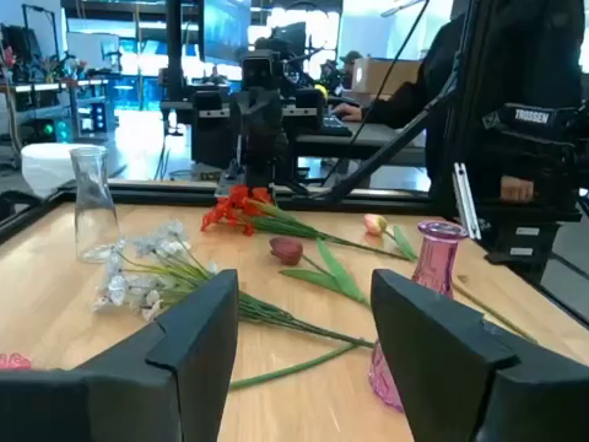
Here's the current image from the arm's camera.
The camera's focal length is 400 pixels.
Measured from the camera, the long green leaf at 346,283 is 50.8 centimeters away.
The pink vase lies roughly 19.1 centimeters from the fingertips.
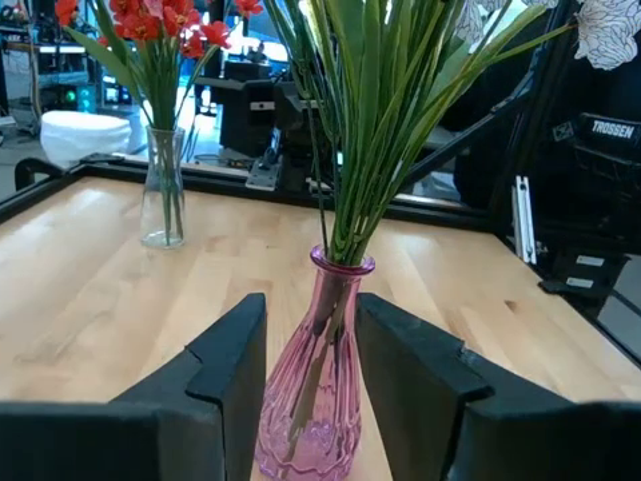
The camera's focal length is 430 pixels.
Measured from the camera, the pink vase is 25.3 centimeters away.
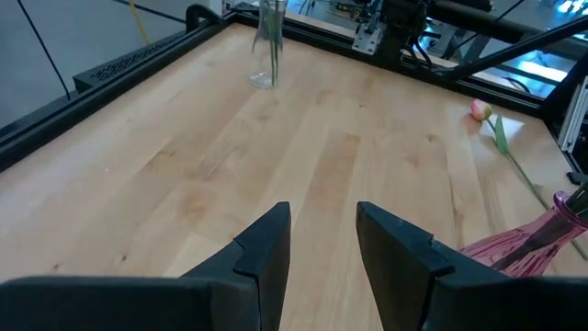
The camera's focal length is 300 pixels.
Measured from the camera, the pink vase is 24.7 centimeters away.
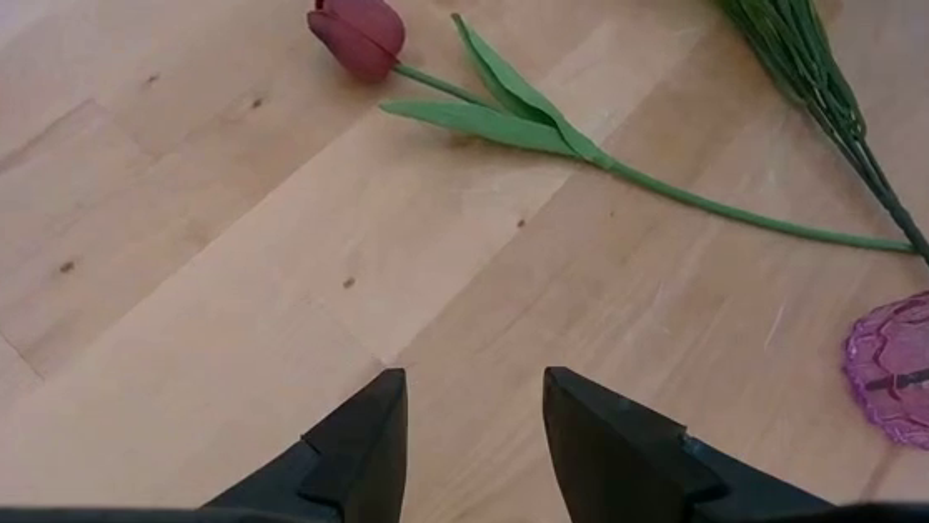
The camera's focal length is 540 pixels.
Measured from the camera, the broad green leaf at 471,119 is 25.9 centimeters away.
